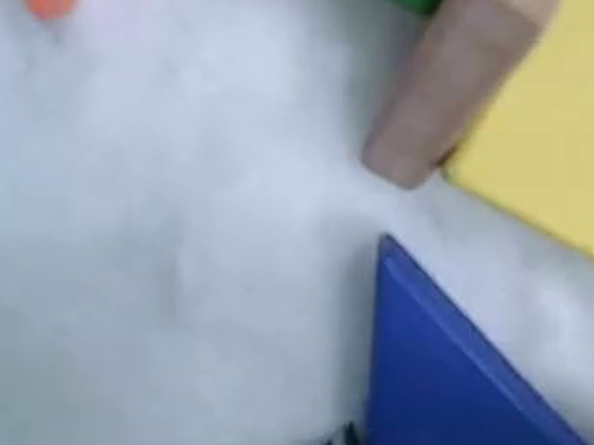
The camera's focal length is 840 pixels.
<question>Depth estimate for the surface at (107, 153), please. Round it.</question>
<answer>10 centimetres</answer>
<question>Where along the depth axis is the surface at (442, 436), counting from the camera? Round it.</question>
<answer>11 centimetres</answer>
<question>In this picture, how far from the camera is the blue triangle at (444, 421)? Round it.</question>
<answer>11 centimetres</answer>
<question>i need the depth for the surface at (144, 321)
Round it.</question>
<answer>11 centimetres</answer>
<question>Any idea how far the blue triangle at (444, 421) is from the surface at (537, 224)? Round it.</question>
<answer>3 centimetres</answer>
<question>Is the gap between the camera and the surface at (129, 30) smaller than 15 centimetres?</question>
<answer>yep</answer>
